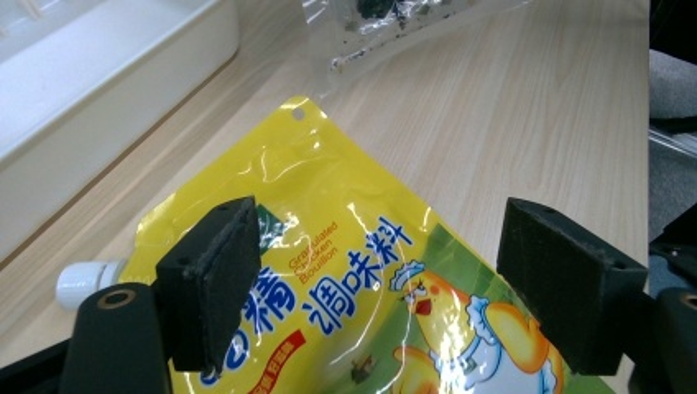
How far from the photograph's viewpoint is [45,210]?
6.03 inches

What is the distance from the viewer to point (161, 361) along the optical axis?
0.157 ft

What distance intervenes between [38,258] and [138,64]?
0.323ft

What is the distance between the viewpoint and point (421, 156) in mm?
213

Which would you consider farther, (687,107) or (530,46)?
(687,107)

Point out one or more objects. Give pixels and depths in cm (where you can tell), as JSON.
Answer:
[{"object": "white tray", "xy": [99, 91], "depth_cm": 14.4}, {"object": "yellow pouch", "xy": [346, 271], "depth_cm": 15.4}, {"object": "clear bag", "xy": [370, 32]}]

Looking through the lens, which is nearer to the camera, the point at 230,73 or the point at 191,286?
the point at 191,286

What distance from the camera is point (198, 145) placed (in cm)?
19.8

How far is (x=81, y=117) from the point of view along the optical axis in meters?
0.143

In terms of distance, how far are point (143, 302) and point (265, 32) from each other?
0.237 meters

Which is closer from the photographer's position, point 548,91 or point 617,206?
point 617,206

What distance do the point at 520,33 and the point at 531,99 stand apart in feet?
0.248

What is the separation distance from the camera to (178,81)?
0.617ft

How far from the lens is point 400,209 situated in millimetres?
174

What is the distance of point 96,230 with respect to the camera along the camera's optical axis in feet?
0.552

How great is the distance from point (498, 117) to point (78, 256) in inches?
9.87

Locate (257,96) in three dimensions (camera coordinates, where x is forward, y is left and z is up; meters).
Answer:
(0.222, 0.056, 0.063)

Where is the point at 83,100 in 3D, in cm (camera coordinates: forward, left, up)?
(14.0, 10.5, 3.8)
